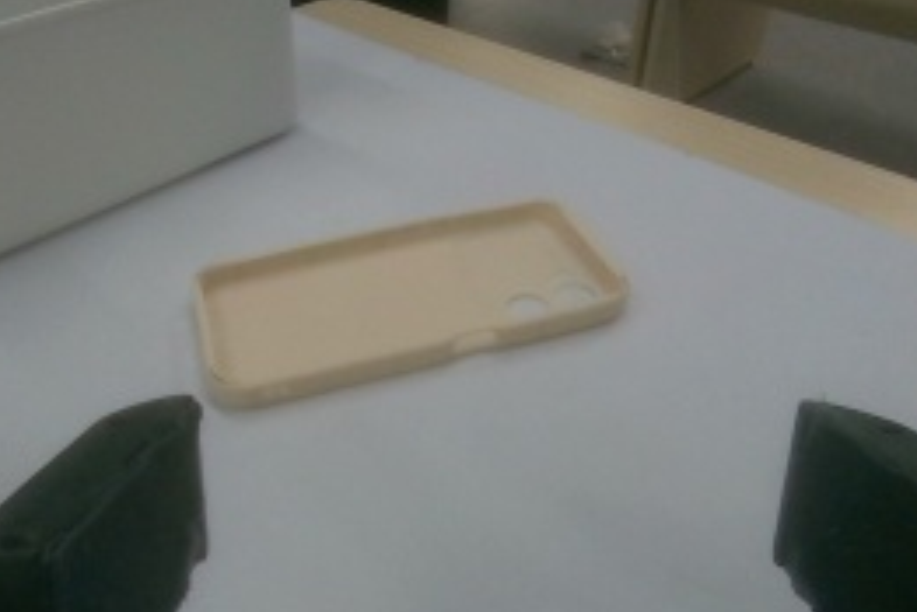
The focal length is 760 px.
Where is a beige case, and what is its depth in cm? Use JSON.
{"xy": [337, 312], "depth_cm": 30.9}
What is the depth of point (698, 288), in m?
0.31
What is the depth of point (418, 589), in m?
0.22
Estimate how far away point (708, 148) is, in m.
0.44
